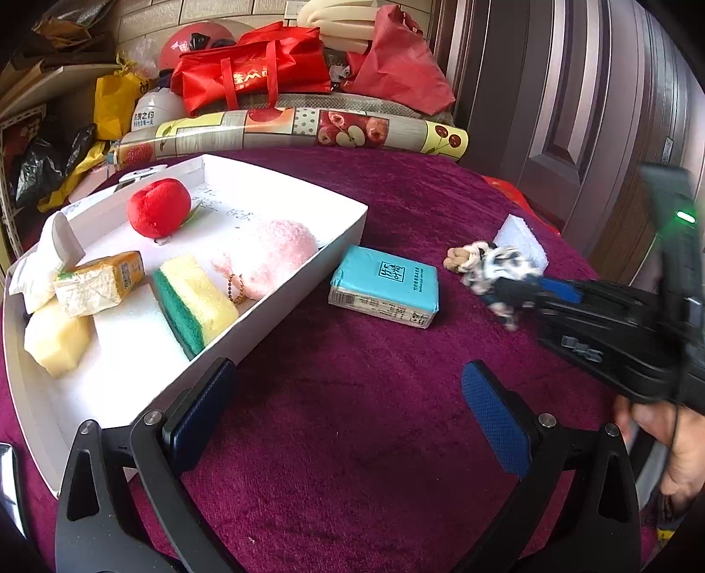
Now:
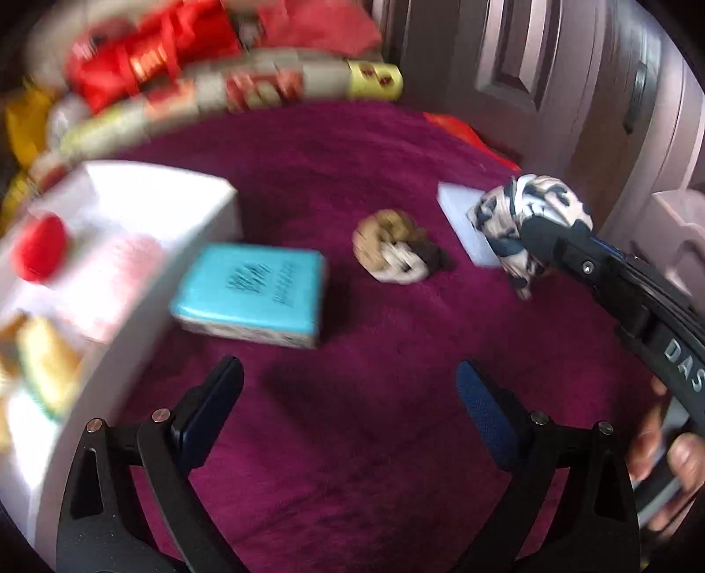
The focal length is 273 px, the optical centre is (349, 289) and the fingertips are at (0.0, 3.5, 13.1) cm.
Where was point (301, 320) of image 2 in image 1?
[432, 303]
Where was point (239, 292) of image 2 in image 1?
[384, 278]
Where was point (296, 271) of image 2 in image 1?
[423, 271]
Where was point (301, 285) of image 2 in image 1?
[429, 281]
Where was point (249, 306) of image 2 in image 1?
[394, 288]
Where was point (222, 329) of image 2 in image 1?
[366, 303]
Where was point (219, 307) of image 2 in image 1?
[371, 285]
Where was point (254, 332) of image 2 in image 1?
[393, 308]
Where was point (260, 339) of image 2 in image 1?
[393, 315]
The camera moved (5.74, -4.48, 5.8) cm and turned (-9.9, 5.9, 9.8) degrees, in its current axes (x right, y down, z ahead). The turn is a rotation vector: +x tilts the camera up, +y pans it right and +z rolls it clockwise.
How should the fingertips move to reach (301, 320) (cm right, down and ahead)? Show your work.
In image 1: (432, 303)
Lens distortion: small
With the camera's turn undone = (432, 303) rotated by (9.9, -5.9, -9.8) degrees = (400, 244)
Shift in x = 400 - 301 = 99 px
Pixels from centre = 400 - 349 = 51 px
Depth = (focal length * move right - pixels from centre * move ahead) / shift = (273 * 5.74 - 51 * 5.8) / 99 = (1567.02 - 295.8) / 99 = 1271.22 / 99 = 12.8 cm
Right of the camera = (x - centre x) * depth / focal length = (301 - 349) * 12.8 / 273 = -2.3 cm
Down from the camera = (y - centre y) * depth / focal length = (320 - 289) * 12.8 / 273 = 1.5 cm
From the fingertips = (right, down, depth) - fingertips = (-2.3, 1.5, 12.8) - (0.0, 3.5, 13.1) = (-2.3, -2.0, -0.3) cm
Between the fingers? no
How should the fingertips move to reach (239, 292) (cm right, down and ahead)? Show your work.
In image 1: (384, 278)
Lens distortion: small
With the camera's turn undone = (384, 278) rotated by (9.9, -5.9, -9.8) degrees = (350, 227)
Shift in x = 350 - 239 = 111 px
Pixels from centre = 350 - 349 = 1 px
Depth = (focal length * move right - pixels from centre * move ahead) / shift = (273 * 5.74 - 1 * 5.8) / 111 = (1567.02 - 5.8) / 111 = 1561.22 / 111 = 14.1 cm
Right of the camera ≈ -6.0 cm
Down from the camera ≈ 0.2 cm
From the fingertips = (right, down, depth) - fingertips = (-6.0, 0.2, 14.1) - (0.0, 3.5, 13.1) = (-6.0, -3.3, 1.0) cm
Between the fingers? no
